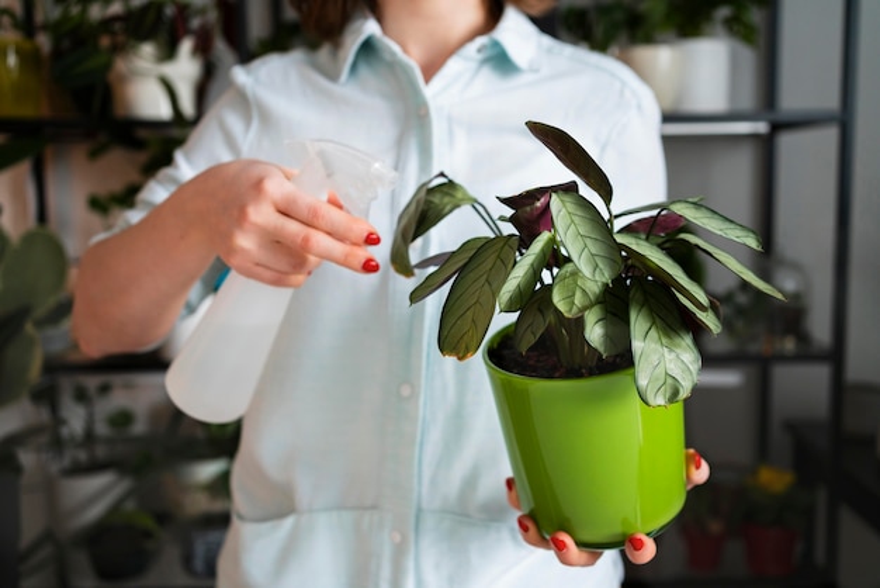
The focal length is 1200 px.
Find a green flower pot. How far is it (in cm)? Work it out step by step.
Location: (591, 453)
Endpoints: (484, 358), (675, 515)
Size in the image = sqrt((675 - 484)^2 + (515 - 358)^2) = 247 px
True size: about 15.7 cm
Depth = focal length * true size / size in the image = 1200 * 15.7 / 247 = 76.3 cm
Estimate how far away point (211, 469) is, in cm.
166.8
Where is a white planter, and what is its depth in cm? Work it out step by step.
Location: (149, 86)
Endpoints: (113, 93), (201, 69)
Size in the image = sqrt((201 - 113)^2 + (93 - 69)^2) = 91 px
True size: about 12.2 cm
Depth = focal length * true size / size in the image = 1200 * 12.2 / 91 = 160.9 cm
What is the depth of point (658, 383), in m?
0.69
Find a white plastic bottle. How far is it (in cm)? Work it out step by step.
Location: (257, 304)
Endpoints: (187, 414), (356, 149)
Size in the image = sqrt((356 - 187)^2 + (414 - 149)^2) = 314 px
True size: about 23.7 cm
Depth = focal length * true size / size in the image = 1200 * 23.7 / 314 = 90.6 cm
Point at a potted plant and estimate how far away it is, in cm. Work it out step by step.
Location: (578, 341)
Endpoints: (527, 125), (637, 531)
Size in the image = sqrt((637 - 527)^2 + (531 - 125)^2) = 421 px
True size: about 25.9 cm
Depth = focal length * true size / size in the image = 1200 * 25.9 / 421 = 73.8 cm
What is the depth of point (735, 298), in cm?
173.2
